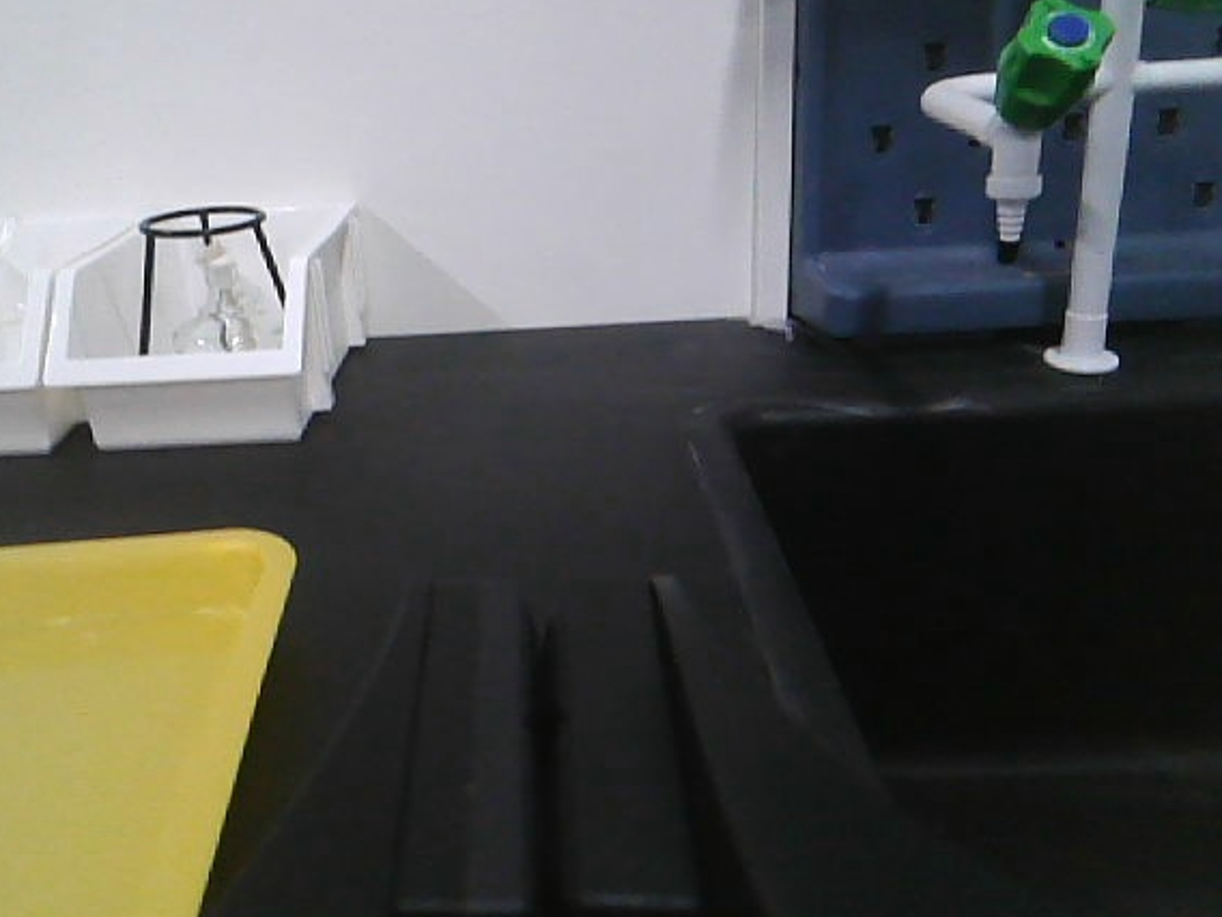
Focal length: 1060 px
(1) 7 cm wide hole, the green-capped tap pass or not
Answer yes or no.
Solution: Yes
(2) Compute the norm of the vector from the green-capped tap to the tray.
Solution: 52 cm
